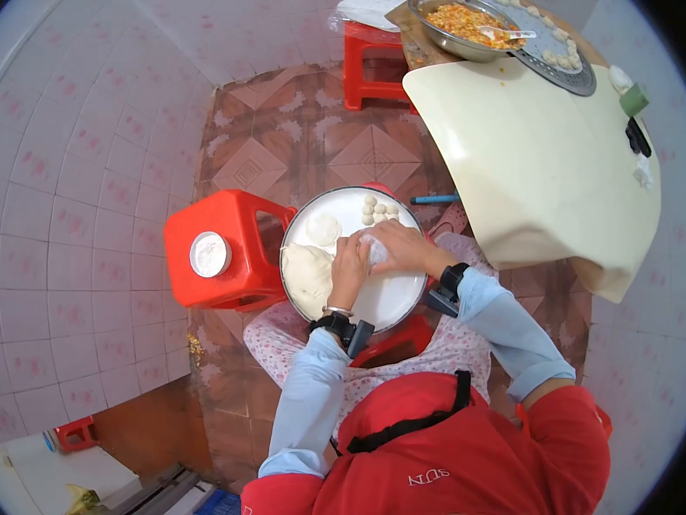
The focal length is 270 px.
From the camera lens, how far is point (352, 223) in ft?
1.969

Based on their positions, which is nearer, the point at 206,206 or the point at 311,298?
the point at 311,298

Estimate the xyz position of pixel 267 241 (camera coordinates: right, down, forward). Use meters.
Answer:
(-0.295, -0.062, 1.013)

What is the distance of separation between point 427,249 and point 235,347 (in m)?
1.043

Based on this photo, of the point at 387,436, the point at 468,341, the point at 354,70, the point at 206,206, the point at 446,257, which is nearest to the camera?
the point at 387,436

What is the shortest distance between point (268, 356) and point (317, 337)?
24.1 cm

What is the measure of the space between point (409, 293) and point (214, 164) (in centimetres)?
117.6

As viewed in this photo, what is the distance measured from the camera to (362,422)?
0.399 metres

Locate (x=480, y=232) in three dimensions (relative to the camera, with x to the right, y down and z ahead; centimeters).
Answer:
(22.0, -3.9, 38.0)

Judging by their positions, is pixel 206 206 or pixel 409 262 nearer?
pixel 409 262

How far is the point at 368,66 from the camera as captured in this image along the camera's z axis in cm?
117.4

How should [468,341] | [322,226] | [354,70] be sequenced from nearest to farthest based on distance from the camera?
[468,341]
[322,226]
[354,70]

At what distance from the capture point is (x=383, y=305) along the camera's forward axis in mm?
574

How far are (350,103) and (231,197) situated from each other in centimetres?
80.6

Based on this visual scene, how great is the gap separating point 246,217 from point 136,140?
67.3 cm

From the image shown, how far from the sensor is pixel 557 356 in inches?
9.39

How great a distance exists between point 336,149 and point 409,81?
0.802 m

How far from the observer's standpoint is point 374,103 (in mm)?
1128

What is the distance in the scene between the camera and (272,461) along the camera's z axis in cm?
23.3

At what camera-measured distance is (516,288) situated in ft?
3.310

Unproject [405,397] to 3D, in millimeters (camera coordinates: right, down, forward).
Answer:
(111, 236, 395)

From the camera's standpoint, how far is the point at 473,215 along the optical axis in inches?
14.70

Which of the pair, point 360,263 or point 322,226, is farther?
point 322,226
